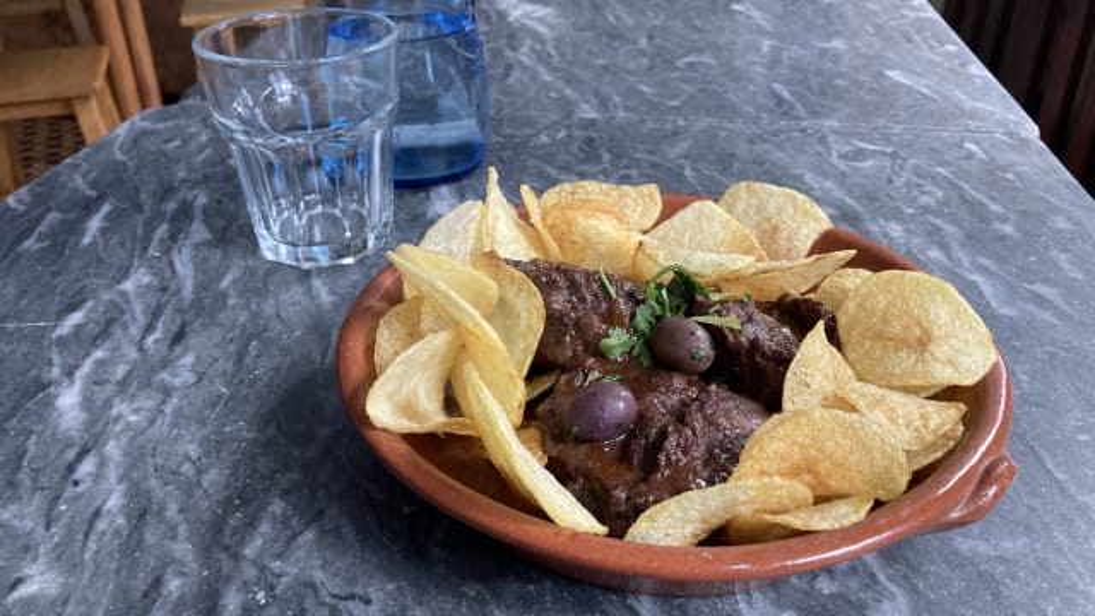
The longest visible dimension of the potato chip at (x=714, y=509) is 5.6cm.
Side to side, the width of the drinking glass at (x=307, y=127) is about 7.4cm.
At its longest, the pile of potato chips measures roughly 19.2cm.
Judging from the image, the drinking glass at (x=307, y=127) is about 11.1cm long.
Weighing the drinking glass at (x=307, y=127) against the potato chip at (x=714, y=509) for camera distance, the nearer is the potato chip.
